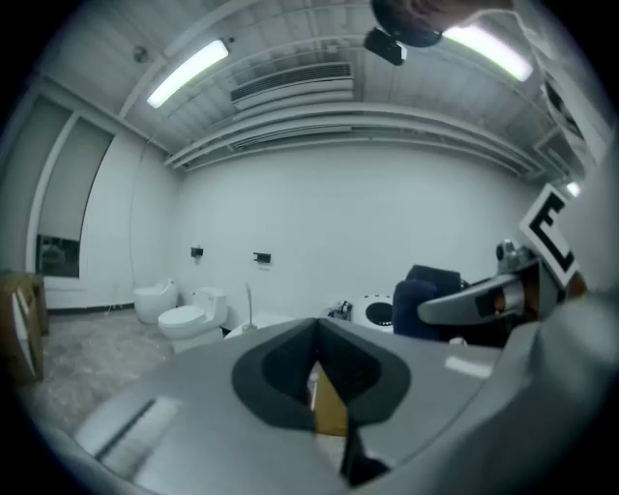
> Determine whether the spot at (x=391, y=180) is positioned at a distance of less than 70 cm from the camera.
No.
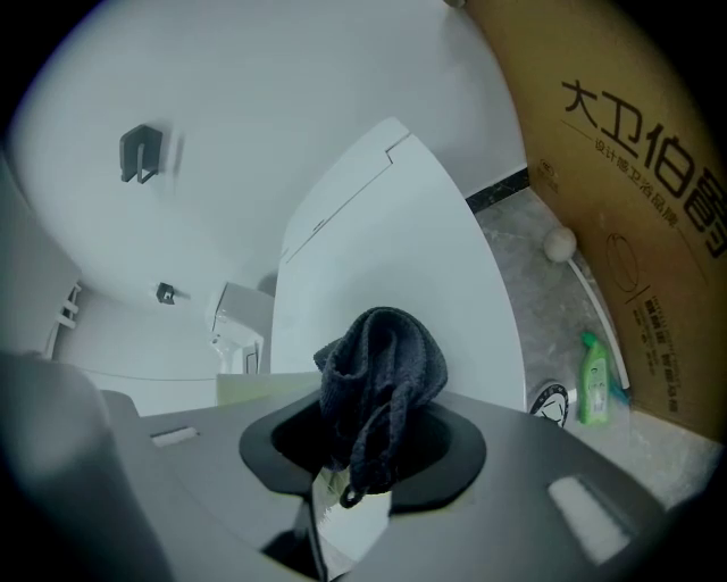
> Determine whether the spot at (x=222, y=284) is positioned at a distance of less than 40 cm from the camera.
No.
